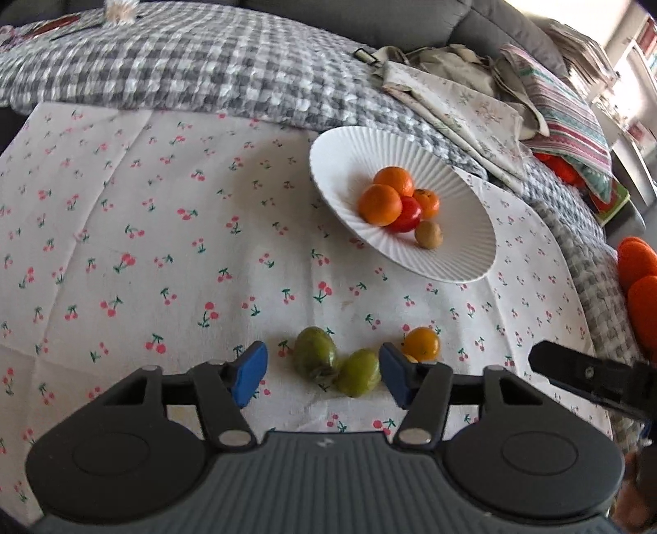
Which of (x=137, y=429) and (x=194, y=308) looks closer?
(x=137, y=429)

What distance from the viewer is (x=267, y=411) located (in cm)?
17.1

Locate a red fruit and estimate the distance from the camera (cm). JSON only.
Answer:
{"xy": [407, 216], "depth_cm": 27.5}

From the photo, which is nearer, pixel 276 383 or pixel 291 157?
pixel 276 383

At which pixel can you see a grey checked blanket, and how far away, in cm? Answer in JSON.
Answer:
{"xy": [197, 70], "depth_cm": 28.4}

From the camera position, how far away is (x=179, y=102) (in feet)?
0.938

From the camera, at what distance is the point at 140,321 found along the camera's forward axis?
0.571 feet

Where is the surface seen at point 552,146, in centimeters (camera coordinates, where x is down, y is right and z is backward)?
(-28.8, 50.6, -49.2)

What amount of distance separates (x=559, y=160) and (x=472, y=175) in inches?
17.64

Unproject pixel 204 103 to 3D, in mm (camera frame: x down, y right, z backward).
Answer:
(-201, -139, -296)

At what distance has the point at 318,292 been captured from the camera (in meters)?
0.232

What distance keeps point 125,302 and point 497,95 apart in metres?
0.783

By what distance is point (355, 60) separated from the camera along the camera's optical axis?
47.5 cm

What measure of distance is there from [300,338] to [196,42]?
38.9 centimetres

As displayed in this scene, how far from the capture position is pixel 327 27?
59.6 centimetres

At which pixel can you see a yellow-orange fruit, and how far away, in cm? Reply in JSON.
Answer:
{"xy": [422, 343], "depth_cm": 21.3}

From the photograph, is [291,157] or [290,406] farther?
[291,157]

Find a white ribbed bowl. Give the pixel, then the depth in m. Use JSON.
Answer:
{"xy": [464, 251], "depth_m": 0.286}

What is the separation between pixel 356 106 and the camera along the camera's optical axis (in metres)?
0.355

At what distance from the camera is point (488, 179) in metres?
0.447

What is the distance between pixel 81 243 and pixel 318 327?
195mm

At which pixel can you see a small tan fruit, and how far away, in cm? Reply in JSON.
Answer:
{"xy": [428, 234], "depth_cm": 26.9}

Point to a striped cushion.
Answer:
(571, 119)
